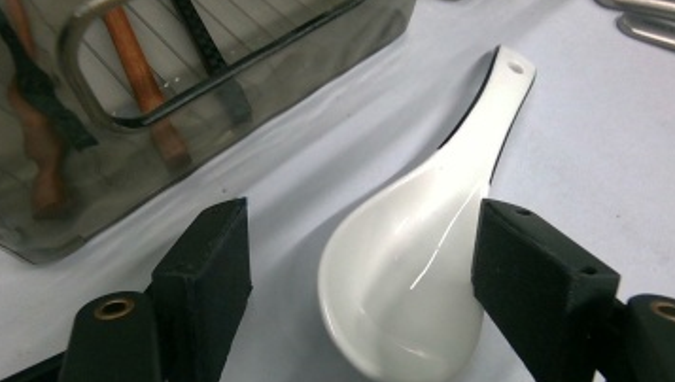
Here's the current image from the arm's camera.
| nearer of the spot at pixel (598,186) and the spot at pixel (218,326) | the spot at pixel (218,326) |
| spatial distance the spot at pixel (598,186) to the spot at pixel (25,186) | 0.164 metres |
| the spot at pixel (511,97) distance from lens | 0.137 metres |
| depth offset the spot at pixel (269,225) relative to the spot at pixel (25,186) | 0.039 metres |
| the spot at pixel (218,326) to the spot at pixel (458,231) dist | 0.071 metres |
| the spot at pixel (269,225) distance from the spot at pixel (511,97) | 0.089 metres |
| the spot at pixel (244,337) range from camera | 0.104 metres |
